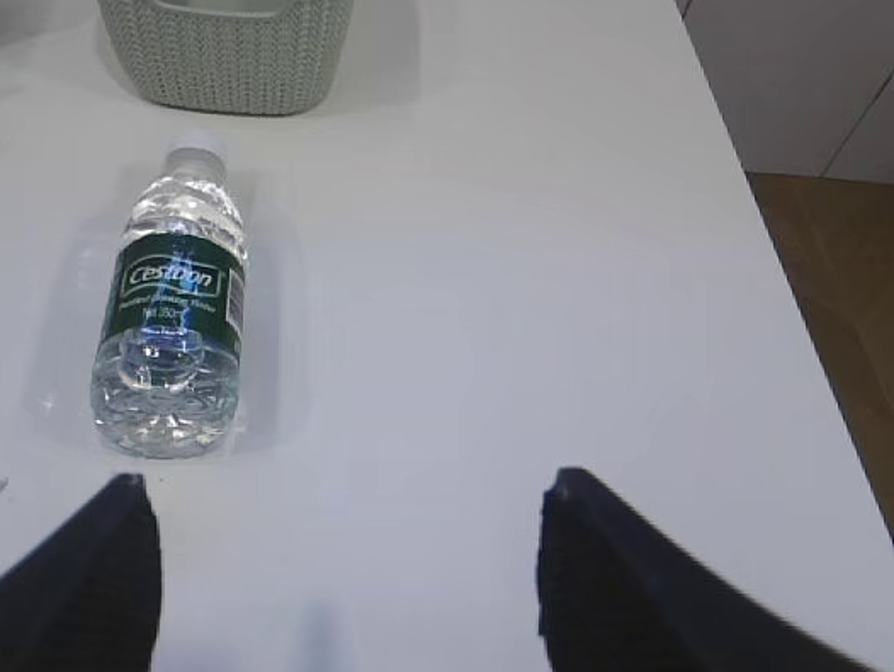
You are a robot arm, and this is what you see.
Quick check: width of the bottle?
5.7 centimetres.
How far does the bottle lie from the point of view of this shot?
33.9 centimetres.
